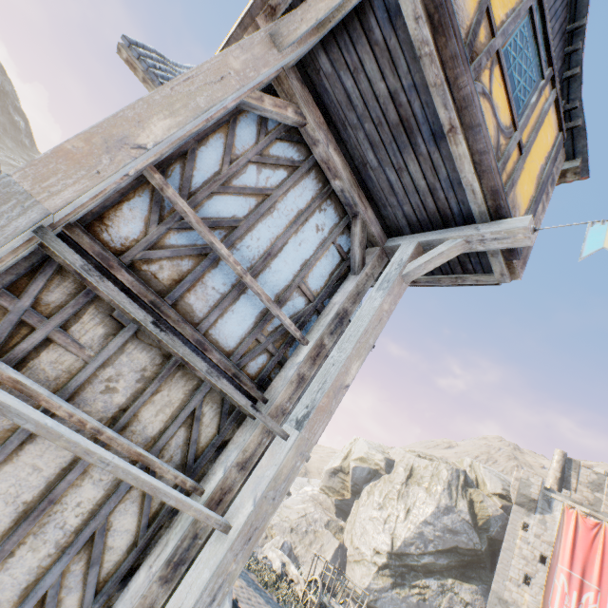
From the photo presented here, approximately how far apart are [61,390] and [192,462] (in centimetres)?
143

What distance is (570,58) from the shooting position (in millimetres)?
5309

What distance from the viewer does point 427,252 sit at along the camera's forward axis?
383cm

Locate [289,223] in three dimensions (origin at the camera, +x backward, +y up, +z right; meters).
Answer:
(-3.92, 1.03, -0.19)

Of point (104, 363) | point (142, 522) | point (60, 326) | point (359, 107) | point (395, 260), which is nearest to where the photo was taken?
point (60, 326)

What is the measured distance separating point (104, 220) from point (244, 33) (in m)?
2.53

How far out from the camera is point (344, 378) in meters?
3.21

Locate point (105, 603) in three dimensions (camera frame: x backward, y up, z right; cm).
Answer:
(-276, -272, -180)

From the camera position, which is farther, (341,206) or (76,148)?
(341,206)

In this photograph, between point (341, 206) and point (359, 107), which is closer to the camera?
point (359, 107)

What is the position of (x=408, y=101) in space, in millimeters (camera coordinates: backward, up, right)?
(-3078, 2054, 1063)

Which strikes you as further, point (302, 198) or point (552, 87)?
point (552, 87)

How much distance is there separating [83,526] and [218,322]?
2111mm

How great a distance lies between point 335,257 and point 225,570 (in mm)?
3631

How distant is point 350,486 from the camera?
116 ft

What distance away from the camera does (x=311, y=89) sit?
3568mm

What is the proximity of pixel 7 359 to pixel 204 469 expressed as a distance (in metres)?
2.07

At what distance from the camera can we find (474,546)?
2603cm

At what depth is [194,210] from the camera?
316cm

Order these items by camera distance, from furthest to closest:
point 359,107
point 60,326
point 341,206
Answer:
point 341,206 > point 359,107 > point 60,326

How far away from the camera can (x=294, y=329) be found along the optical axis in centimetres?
367

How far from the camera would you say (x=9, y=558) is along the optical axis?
7.69ft

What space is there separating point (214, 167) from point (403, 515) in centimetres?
3484
